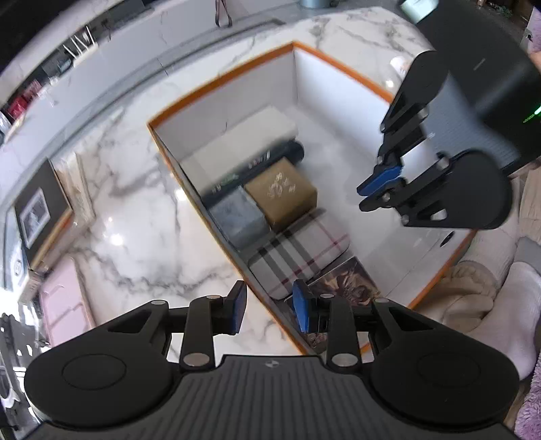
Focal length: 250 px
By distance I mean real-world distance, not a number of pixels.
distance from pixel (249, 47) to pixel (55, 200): 19.4 inches
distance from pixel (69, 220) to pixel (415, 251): 19.5 inches
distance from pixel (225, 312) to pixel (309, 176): 9.6 inches
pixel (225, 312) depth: 3.9 inches
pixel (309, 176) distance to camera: 12.3 inches
